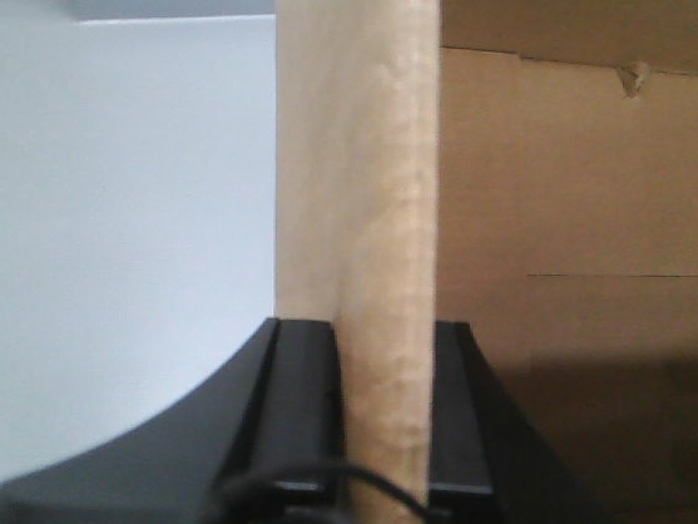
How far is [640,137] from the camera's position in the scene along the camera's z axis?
0.482 meters

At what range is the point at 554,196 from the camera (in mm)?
436

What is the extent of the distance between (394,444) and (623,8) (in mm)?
318

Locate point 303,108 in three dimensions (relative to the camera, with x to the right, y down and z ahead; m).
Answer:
(-0.013, -0.043, 0.169)

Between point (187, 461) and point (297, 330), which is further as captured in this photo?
point (297, 330)

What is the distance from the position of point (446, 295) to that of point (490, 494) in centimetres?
34.0

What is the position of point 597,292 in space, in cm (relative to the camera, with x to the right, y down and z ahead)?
(16.9, 2.1, 42.4)

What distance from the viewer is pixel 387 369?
8.7 cm

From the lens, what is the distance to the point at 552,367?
398 millimetres

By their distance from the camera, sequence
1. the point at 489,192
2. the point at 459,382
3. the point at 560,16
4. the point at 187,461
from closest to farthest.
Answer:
the point at 187,461 < the point at 459,382 < the point at 560,16 < the point at 489,192

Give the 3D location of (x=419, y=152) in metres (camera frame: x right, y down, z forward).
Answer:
(0.010, -0.016, 0.089)

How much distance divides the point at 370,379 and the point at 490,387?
19 millimetres

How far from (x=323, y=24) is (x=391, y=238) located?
0.238 ft

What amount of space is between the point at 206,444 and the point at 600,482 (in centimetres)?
36.5

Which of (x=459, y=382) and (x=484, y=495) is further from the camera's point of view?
(x=459, y=382)

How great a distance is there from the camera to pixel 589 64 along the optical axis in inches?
18.45

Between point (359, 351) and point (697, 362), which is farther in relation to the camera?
point (697, 362)

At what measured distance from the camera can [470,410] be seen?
0.289ft

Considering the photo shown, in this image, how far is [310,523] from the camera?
72 millimetres

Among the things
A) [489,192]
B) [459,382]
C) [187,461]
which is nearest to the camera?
[187,461]

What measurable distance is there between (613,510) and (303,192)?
0.314 metres

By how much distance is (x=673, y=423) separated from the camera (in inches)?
16.17

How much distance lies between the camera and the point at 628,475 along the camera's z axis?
15.29 inches
